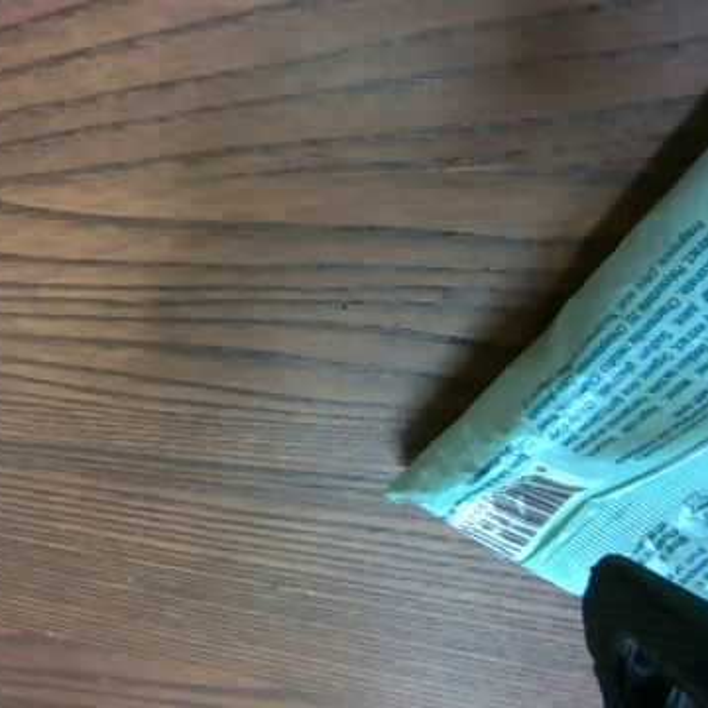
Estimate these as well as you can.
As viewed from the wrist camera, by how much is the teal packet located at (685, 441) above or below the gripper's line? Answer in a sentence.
In the tool frame, the teal packet located at (685, 441)'s up/down displacement from the approach line is 0.8 cm up.
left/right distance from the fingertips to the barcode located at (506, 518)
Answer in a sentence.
Relative to the jaws, the side-to-side position of the barcode located at (506, 518) is 4.8 cm to the right.
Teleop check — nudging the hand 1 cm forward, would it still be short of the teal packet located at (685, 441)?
yes
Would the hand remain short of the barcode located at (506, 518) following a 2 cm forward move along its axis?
yes
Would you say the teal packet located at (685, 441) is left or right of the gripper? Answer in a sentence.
Horizontally, the teal packet located at (685, 441) is offset from the gripper to the right.
